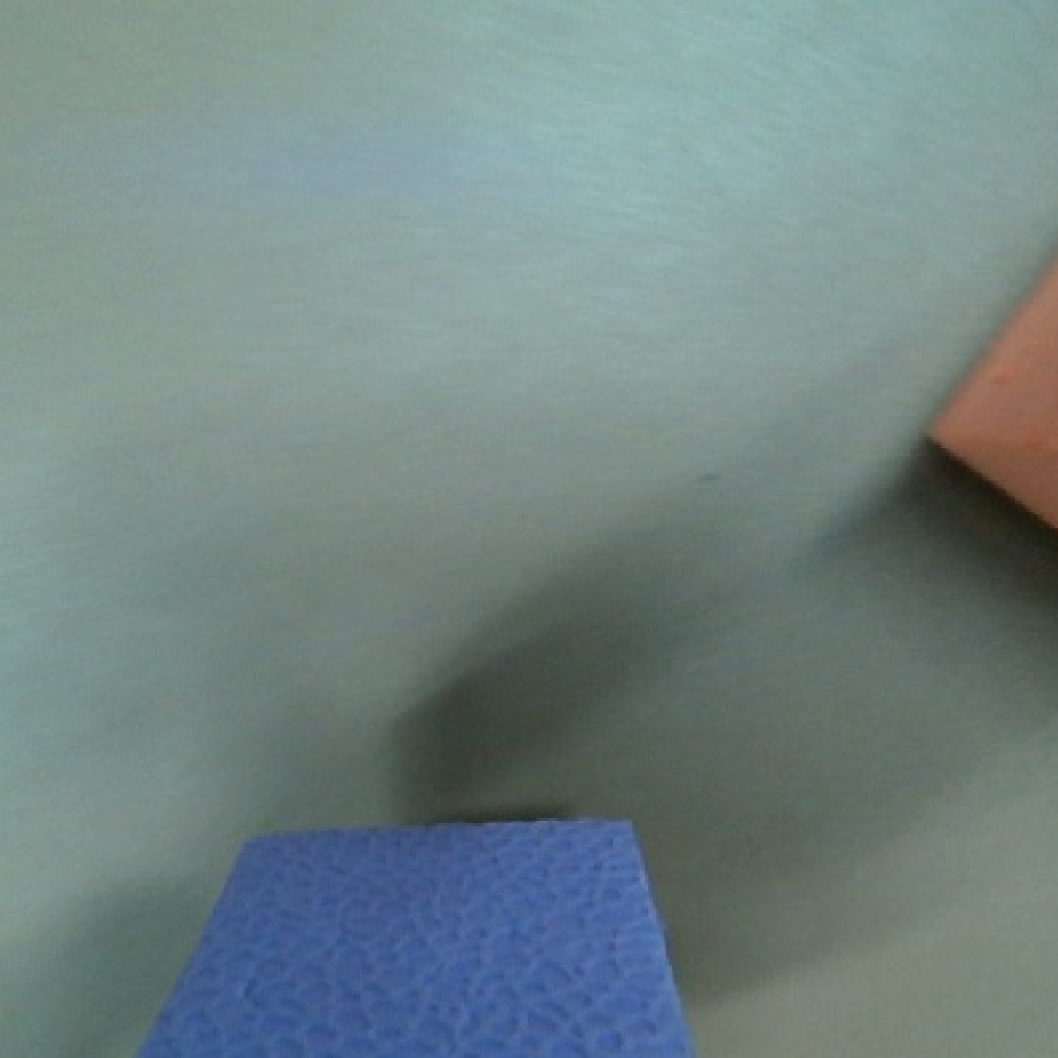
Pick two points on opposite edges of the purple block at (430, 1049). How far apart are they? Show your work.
Real span ~ 5.8 cm
Edges: (141, 1056), (690, 1044)
Span in pixels = sqrt((690 - 141)**2 + (1056 - 1044)**2) = 549 px
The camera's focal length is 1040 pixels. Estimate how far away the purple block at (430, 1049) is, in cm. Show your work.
Depth = focal length * real span / span in pixels = 1040 * 5.8 / 549 = 11.0 cm
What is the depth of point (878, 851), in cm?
19.1
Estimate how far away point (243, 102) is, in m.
0.157
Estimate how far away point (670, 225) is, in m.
0.162
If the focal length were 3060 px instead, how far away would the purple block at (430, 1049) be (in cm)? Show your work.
Depth = focal length * real span / span in pixels = 3060 * 5.8 / 549 = 32.3 cm
